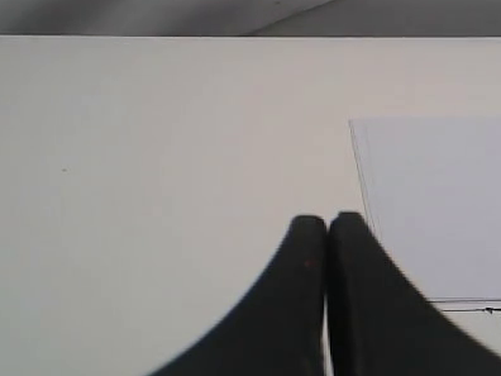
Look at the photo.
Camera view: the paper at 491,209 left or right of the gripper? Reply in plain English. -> To bring the tool in line with the paper at 491,209, nudge it right.
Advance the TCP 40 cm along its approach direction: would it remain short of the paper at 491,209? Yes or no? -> no
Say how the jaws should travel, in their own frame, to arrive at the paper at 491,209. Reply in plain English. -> The hand-frame displacement from the fingertips to the paper at 491,209 is 12.1 cm to the right, 14.9 cm down and 29.8 cm forward.
